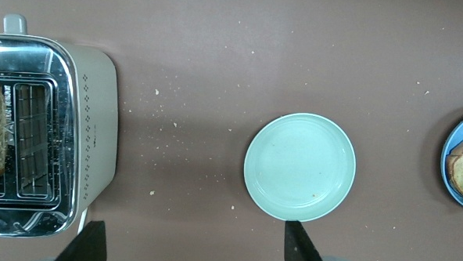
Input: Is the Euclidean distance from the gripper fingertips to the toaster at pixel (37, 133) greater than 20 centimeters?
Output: Yes.
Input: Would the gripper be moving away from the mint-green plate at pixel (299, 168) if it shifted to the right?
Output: No.
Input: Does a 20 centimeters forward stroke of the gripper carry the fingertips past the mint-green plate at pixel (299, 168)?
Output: No.
